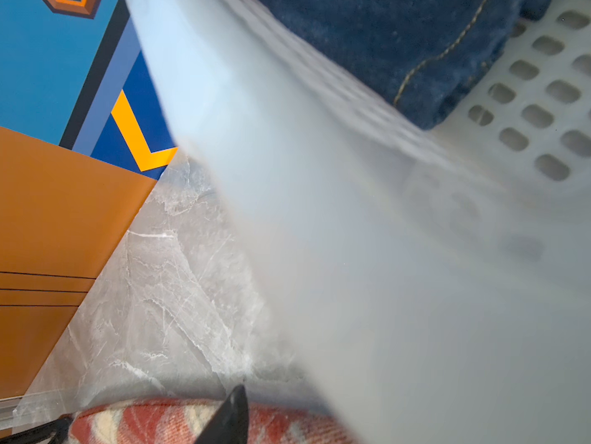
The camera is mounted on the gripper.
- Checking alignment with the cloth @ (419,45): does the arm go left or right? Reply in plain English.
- It's right for the cloth @ (419,45).
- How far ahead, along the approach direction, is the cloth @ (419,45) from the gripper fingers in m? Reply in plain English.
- 0.048 meters in the pointing direction.
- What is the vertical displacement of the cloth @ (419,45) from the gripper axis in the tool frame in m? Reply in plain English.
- Just 0.099 meters up.
